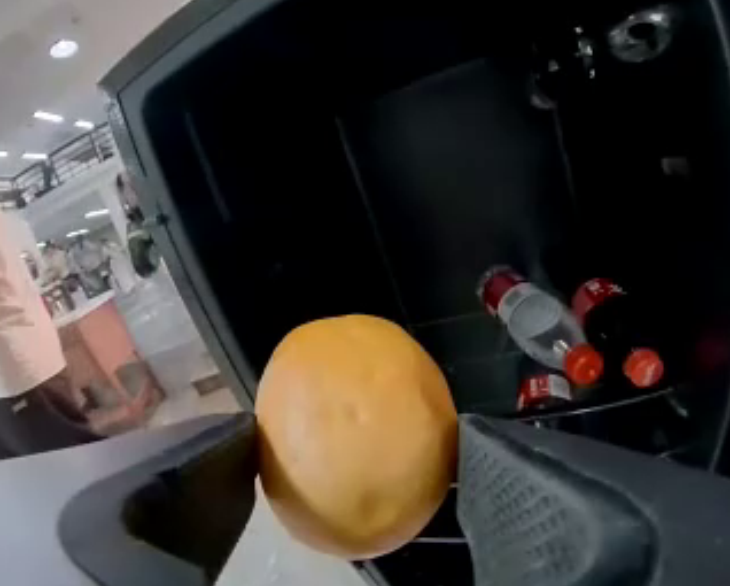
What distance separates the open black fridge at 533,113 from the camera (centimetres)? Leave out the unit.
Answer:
37.0
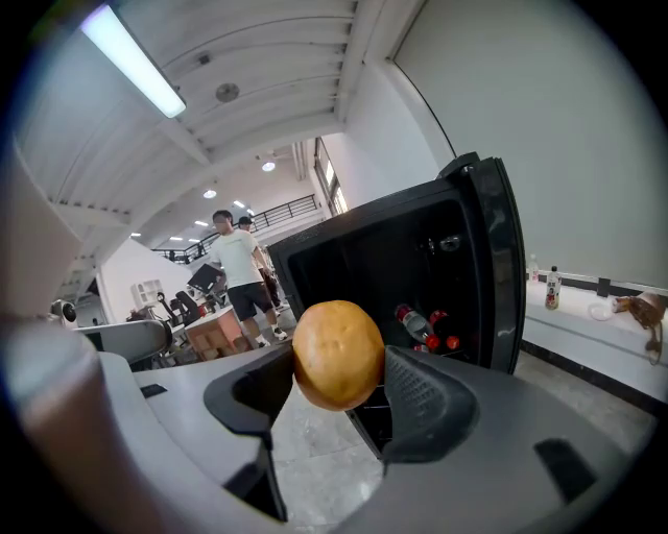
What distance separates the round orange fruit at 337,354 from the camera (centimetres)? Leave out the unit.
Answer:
8.4
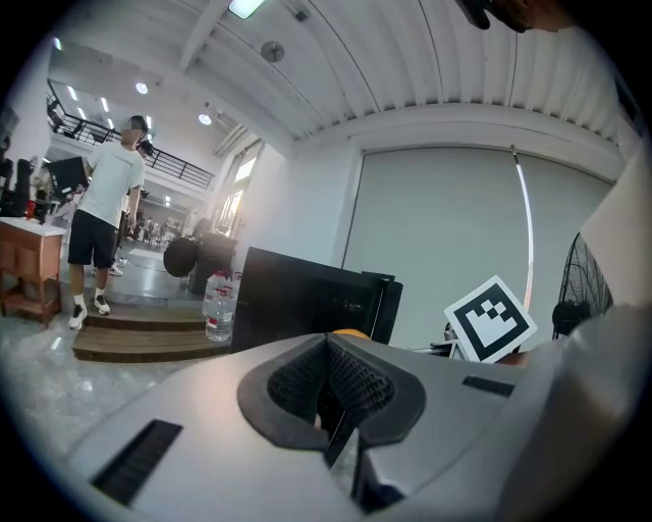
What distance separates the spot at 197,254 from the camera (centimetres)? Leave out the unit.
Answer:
175.9
